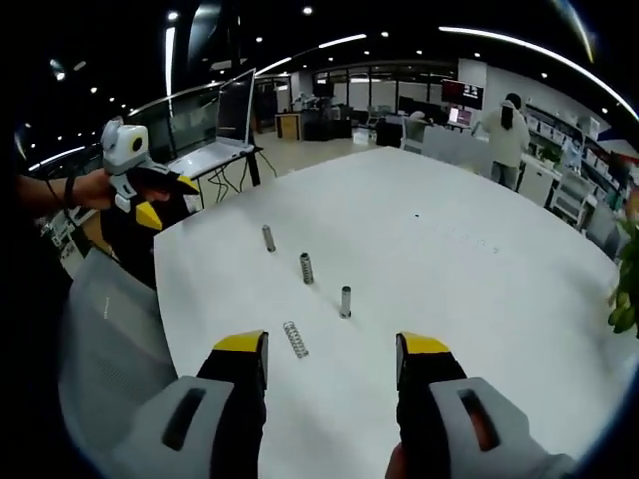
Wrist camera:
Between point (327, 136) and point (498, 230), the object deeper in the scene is point (327, 136).
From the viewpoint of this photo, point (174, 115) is 148.0 inches away.
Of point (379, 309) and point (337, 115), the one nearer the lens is point (379, 309).
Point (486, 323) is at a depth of 9.5 inches.
